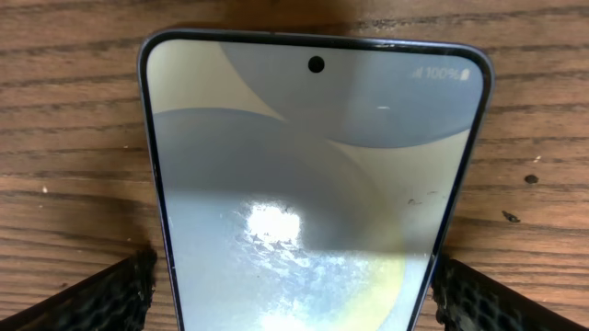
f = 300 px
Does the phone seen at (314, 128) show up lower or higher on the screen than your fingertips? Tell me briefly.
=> In the image, the phone seen at (314, 128) appears higher than the fingertips.
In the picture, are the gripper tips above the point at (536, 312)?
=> Yes.
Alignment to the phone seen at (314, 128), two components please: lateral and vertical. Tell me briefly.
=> About 0.5 cm right and 5.0 cm up.
